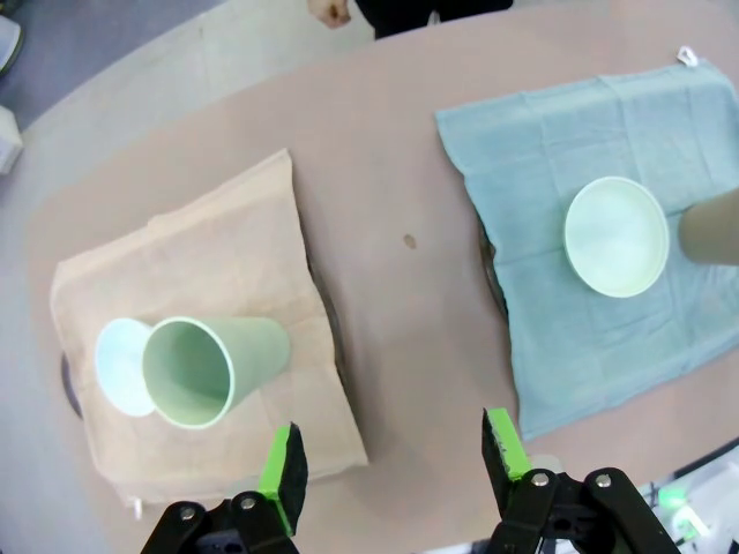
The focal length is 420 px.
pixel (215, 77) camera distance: 1262 mm.
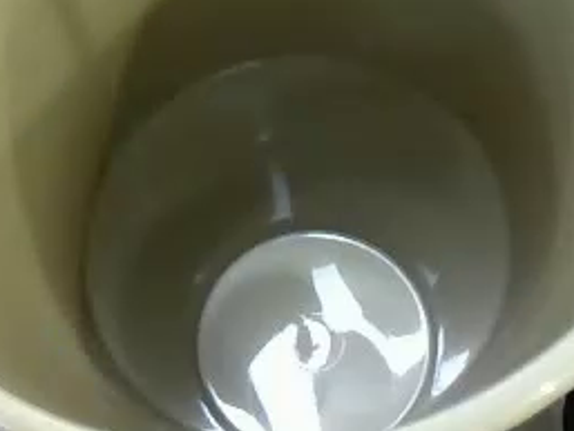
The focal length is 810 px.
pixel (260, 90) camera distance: 171 mm.
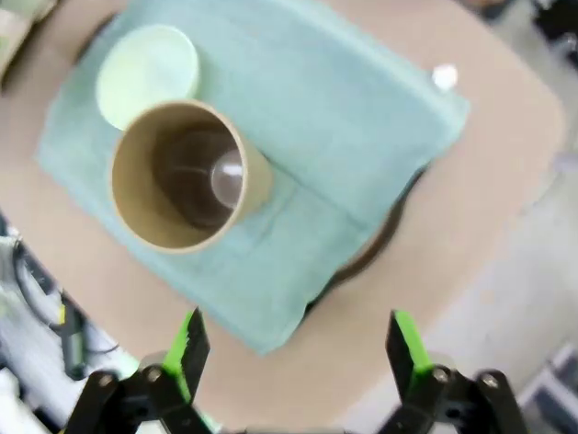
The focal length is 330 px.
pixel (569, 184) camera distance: 1081 mm.
